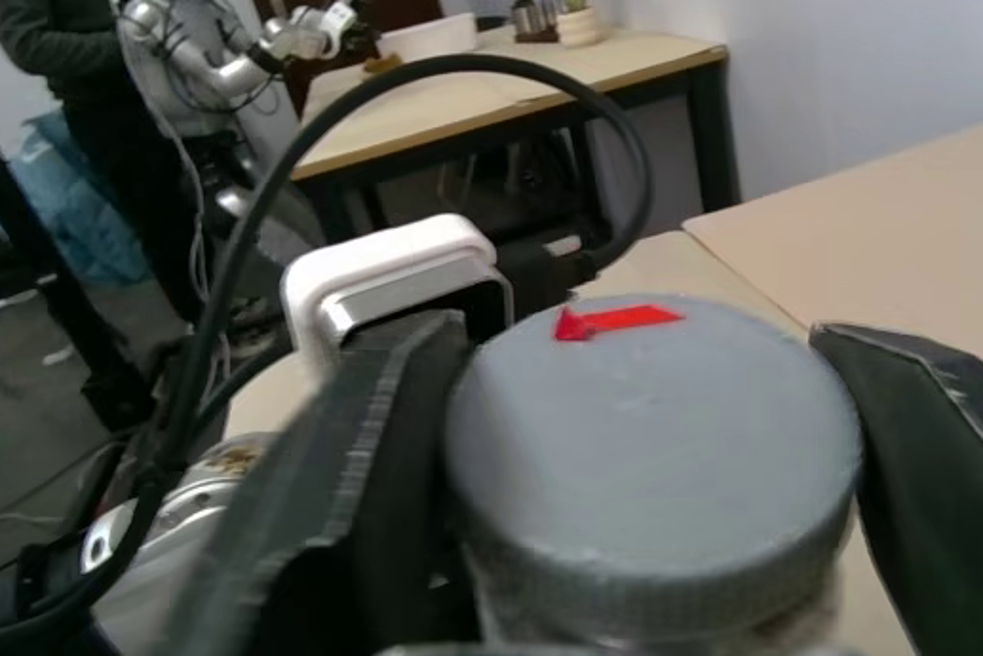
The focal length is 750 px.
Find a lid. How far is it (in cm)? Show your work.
Position in the image: (649, 428)
Edges: (451, 468), (858, 468)
Size in the image = 858 − 451 = 407 px
Actual size ≈ 4.2 cm
Distance = focal length × actual size ÷ size in the image = 750 × 4.2 ÷ 407 = 7.7 cm
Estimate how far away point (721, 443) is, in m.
0.081
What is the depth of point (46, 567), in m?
0.247
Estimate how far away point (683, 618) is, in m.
0.068
